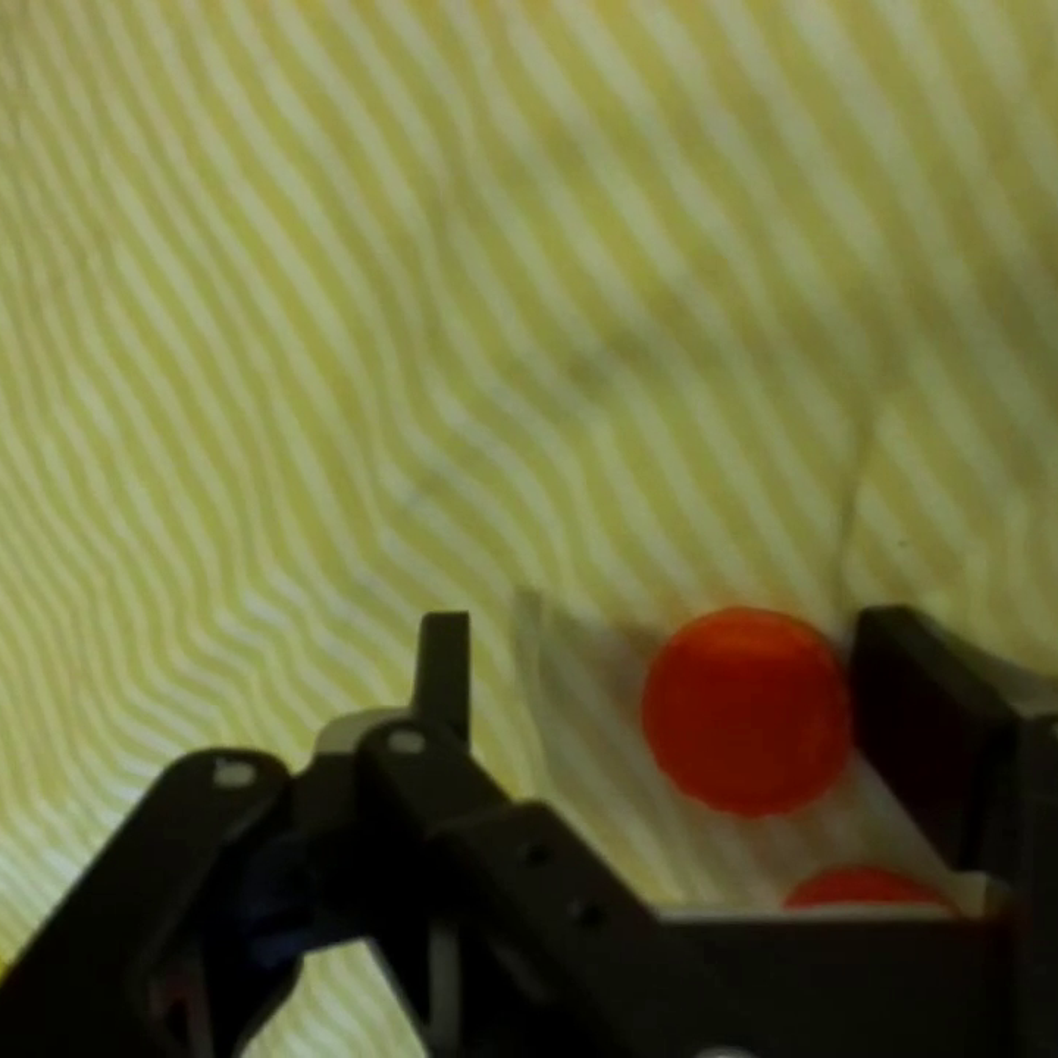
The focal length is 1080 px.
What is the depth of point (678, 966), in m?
0.079
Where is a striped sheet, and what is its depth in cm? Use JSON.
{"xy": [582, 321], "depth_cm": 16.2}
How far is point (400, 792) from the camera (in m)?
0.112
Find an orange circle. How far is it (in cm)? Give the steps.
Position in the image: (745, 722)
Edge pixels: (641, 711), (850, 711)
Size in pixels = 850 - 641 = 209 px
Real size ≈ 3.0 cm
Depth = focal length * real size / size in pixels = 1080 * 3.0 / 209 = 15.5 cm
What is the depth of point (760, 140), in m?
0.144
